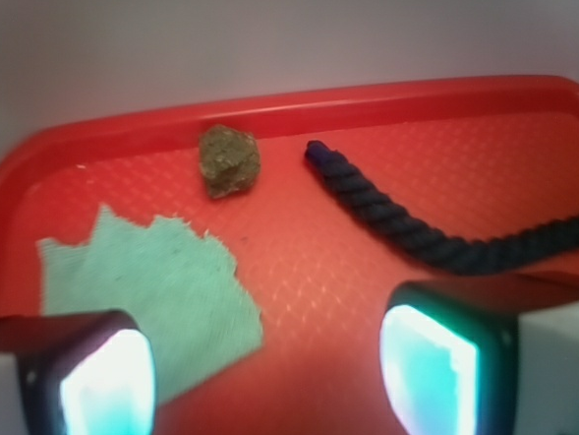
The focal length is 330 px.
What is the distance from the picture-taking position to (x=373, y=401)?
13.6 cm

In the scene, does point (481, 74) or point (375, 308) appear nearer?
point (375, 308)

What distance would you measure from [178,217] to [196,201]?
0.013 metres

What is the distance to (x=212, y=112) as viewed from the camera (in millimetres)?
172

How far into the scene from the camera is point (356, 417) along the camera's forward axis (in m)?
0.133

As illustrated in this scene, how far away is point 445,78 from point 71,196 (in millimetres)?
224

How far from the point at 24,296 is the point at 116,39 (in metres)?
0.129

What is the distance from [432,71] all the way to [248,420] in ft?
0.665

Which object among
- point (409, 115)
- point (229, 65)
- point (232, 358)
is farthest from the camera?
point (409, 115)

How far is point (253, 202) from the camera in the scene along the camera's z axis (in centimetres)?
16.7

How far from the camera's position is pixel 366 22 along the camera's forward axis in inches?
6.04

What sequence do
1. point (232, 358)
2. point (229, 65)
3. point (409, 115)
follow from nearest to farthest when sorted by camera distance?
point (232, 358) < point (229, 65) < point (409, 115)

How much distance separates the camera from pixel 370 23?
15.4 cm

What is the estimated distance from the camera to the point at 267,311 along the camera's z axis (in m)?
0.147

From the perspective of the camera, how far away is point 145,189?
16.7 centimetres

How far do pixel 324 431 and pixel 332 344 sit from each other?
34 mm

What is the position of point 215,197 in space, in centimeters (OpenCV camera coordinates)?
(-3.7, -1.0, 16.2)

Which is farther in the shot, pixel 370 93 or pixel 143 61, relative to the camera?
pixel 370 93

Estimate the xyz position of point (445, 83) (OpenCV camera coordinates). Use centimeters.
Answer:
(9.3, -7.9, 19.1)

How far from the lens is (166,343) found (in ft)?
0.435

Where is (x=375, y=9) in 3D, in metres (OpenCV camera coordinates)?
(0.041, -0.098, 0.149)

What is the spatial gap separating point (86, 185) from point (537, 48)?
0.271 m
